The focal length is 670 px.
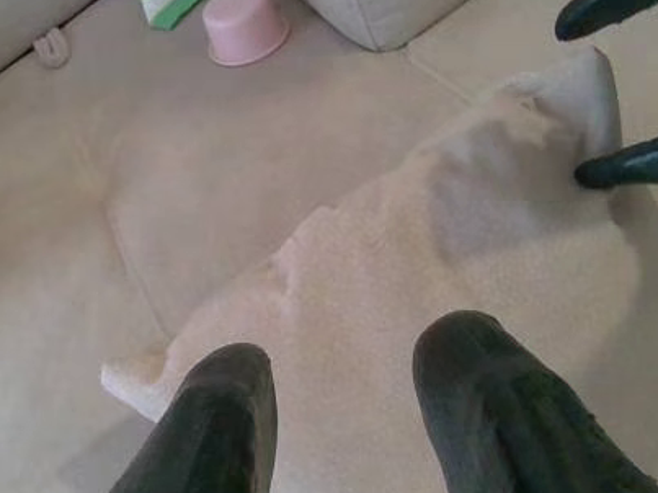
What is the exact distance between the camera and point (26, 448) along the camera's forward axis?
1.509 ft

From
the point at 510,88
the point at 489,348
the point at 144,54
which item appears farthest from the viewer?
the point at 144,54

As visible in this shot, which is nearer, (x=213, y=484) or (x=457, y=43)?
(x=213, y=484)

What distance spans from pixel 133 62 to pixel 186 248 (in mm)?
276

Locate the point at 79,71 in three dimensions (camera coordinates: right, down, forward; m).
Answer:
(-0.272, -0.190, 0.717)

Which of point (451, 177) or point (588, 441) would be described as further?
point (451, 177)

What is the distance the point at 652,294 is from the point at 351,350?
147 millimetres

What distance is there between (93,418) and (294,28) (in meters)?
0.37

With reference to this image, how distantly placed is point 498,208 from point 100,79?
52.0 cm

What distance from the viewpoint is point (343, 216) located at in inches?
12.22

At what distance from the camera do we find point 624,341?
31.6 cm

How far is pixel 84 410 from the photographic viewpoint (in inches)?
17.99

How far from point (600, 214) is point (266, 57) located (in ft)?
1.20

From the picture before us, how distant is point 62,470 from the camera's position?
1.448 feet

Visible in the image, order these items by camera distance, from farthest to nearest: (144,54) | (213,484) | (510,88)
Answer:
(144,54), (510,88), (213,484)

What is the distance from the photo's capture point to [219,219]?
504 millimetres

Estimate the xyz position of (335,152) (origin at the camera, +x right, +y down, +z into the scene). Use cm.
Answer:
(0.4, -6.9, 49.9)

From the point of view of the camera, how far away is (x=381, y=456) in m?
0.29

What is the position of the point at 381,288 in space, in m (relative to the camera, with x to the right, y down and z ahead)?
(0.023, 0.019, 0.297)

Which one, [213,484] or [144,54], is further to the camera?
[144,54]

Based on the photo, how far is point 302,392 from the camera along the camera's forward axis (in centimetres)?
28.9

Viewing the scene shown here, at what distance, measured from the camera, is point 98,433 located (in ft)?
1.46

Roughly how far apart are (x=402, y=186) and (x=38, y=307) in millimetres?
351
